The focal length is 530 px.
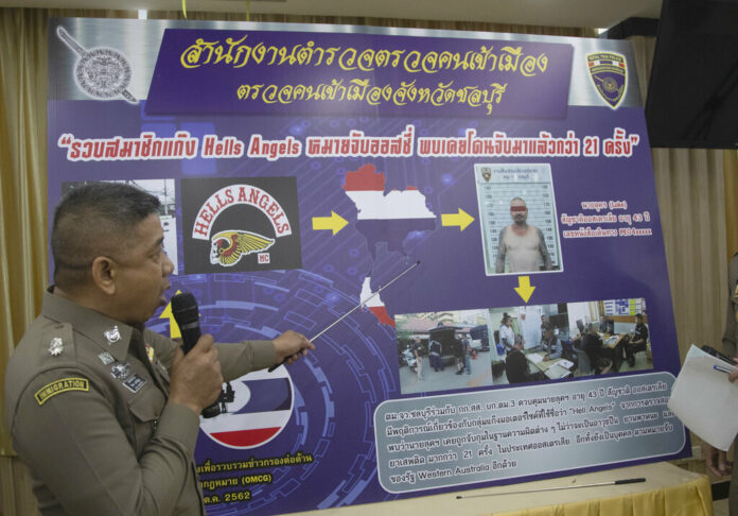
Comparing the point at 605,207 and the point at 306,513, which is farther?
the point at 605,207

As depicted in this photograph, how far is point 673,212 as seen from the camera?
3.83 metres

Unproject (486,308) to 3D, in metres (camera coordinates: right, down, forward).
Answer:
(0.49, 0.21, 2.25)

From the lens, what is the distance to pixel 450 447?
2115mm

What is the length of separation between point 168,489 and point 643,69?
13.2ft

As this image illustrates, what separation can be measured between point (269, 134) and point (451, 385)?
1247 mm

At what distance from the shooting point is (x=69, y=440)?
38.2 inches

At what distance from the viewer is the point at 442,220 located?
2.25 metres

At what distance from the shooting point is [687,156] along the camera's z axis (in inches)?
153

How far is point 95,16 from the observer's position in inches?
124

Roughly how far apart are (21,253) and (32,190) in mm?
363

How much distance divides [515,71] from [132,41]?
1.61m

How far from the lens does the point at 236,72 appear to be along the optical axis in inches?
83.9

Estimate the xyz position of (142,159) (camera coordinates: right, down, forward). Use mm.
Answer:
(-857, -371, 2021)

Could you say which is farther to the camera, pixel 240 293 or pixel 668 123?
pixel 668 123

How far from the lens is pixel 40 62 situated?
309 centimetres

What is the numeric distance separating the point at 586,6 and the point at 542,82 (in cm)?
142

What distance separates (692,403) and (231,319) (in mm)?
1829

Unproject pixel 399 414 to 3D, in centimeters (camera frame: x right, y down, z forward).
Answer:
(12, 62, 211)

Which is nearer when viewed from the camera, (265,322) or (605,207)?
(265,322)

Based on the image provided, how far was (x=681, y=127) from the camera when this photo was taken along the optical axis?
2768 mm
